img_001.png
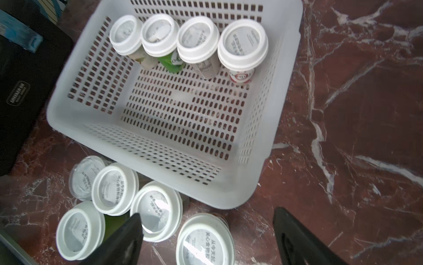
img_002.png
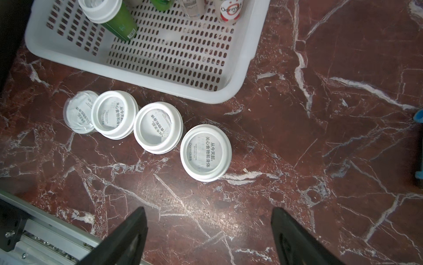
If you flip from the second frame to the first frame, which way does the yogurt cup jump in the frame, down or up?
up
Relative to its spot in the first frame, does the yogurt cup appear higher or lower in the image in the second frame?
lower
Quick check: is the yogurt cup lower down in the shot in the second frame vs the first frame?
yes
